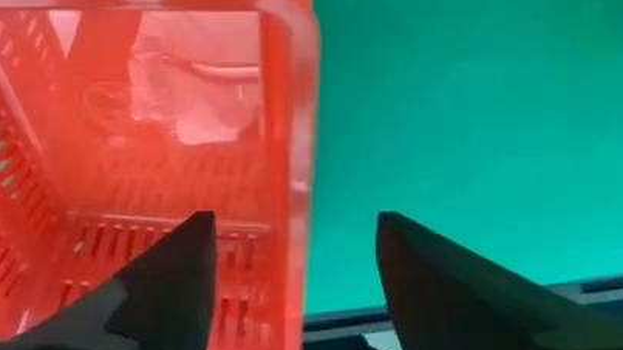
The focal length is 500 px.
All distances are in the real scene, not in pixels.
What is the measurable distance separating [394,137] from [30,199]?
16.0 cm

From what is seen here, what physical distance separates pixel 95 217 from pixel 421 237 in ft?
0.612

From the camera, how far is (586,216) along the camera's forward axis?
0.229 meters

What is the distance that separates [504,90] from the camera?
201 millimetres

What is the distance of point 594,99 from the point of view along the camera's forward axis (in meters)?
0.202

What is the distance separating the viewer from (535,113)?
205mm

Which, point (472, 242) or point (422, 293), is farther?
point (472, 242)

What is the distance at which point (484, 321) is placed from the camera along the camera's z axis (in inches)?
2.71

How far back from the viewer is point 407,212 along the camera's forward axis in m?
0.231

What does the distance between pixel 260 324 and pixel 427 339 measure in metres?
0.126

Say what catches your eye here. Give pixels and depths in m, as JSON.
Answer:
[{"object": "red basket", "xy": [61, 127], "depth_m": 0.202}]

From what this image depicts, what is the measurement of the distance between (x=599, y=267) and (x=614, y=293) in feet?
0.062

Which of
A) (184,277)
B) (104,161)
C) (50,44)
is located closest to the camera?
(184,277)

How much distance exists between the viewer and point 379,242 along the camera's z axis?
106 millimetres

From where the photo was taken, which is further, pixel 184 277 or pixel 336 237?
pixel 336 237

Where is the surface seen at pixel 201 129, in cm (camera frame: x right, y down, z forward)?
(-4.6, -1.9, 20.4)

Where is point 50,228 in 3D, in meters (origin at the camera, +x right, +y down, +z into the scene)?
(-0.121, 0.025, 0.221)

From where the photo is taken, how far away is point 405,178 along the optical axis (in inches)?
8.72
